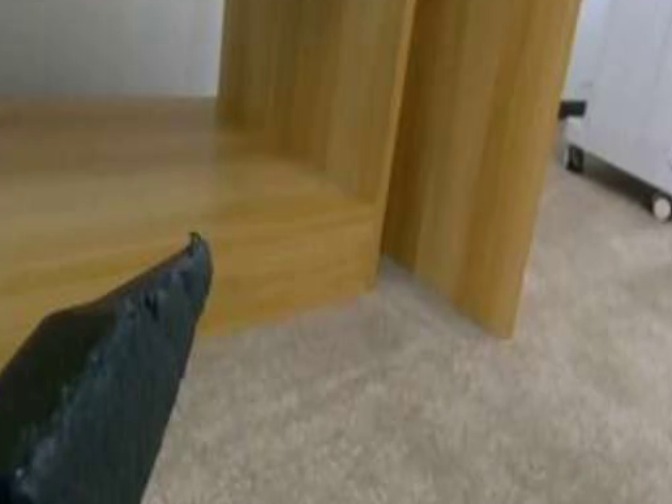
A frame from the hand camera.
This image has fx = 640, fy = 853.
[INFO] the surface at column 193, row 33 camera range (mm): 1107
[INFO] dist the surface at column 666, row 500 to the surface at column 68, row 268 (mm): 576
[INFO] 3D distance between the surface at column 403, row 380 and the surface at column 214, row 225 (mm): 230
